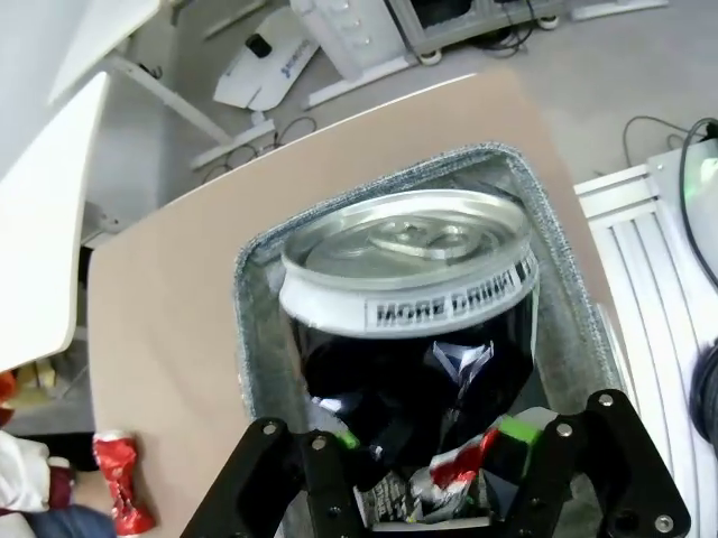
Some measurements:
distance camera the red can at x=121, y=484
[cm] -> Depth: 35.2 cm.
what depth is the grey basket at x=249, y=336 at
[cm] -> About 28.7 cm.
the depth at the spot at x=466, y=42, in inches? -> That's 50.5 in.
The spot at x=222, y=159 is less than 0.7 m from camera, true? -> no
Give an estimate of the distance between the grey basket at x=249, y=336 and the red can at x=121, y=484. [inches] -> Best guess: 10.6 in.
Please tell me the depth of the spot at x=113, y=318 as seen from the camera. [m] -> Maybe 0.455 m.
